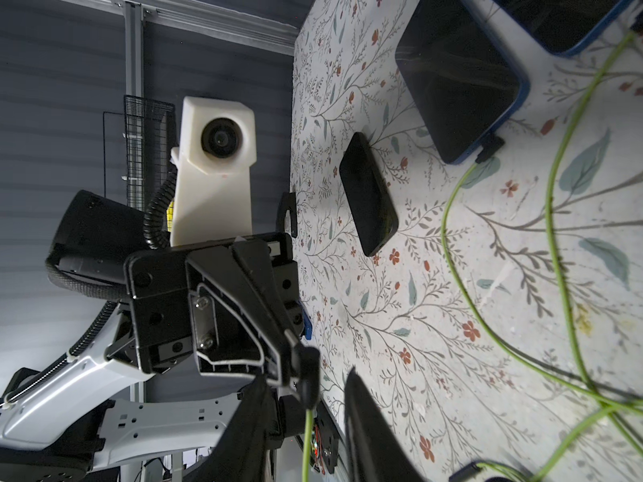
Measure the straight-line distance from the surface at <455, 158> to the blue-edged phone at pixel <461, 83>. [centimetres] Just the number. 5.3
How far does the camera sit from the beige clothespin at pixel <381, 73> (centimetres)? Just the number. Not in frame.
